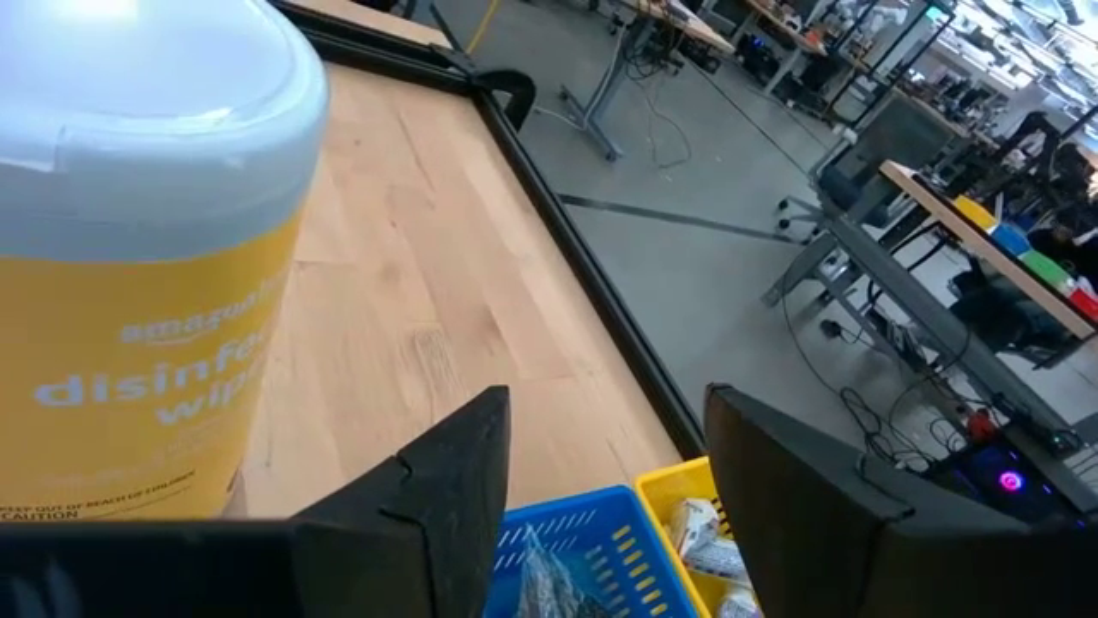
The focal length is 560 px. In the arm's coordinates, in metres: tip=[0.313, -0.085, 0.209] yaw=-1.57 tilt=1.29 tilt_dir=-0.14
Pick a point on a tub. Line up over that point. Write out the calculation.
Tub: pixel (146, 258)
Spot straight below the gripper: below the image
Offset right in the image ≈ -0.096 m
Offset up in the image ≈ 0.027 m
Image right, in the arm's axes = (cos(yaw), sin(yaw)) = (cos(-1.57), sin(-1.57)) = (0.001, -1.000)
Image up, in the arm's axes = (-sin(yaw), cos(yaw)) = (1.000, 0.001)
Move = offset right * image right + offset up * image up = -0.096 * (0.001, -1.000) + 0.027 * (1.000, 0.001) = (0.027, 0.096) m
Goal = tip + move = (0.313, -0.085) + (0.027, 0.096) = (0.340, 0.011) m
Length of the move = sqrt(0.027^2 + 0.096^2) = 0.100 m
Lined up to begin with (within 0.02 m)? 0.100 >= 0.02, so no
